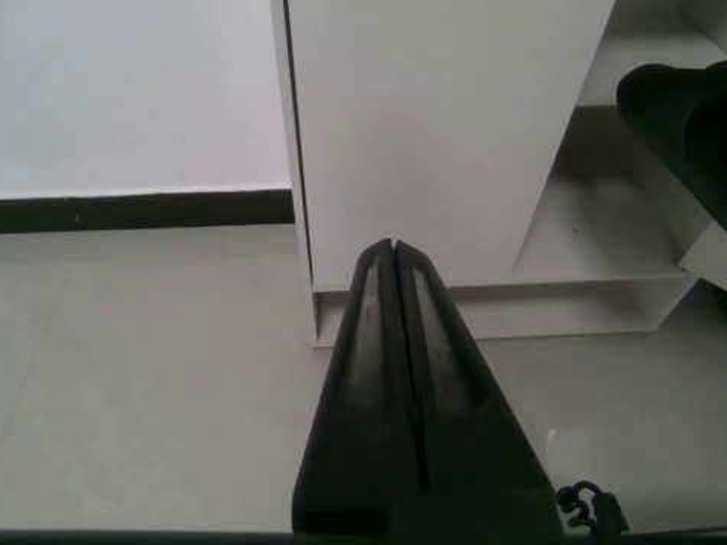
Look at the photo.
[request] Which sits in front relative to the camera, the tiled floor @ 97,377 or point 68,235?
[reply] the tiled floor @ 97,377
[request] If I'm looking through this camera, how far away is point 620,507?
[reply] about 50.7 cm
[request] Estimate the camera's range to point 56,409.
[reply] about 54.7 cm
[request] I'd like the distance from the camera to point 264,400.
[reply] about 56.2 cm
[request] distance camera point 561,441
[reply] about 55.6 cm
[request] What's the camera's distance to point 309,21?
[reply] about 30.9 cm
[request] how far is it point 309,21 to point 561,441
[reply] about 50.0 cm
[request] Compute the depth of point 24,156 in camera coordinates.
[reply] about 62.0 cm
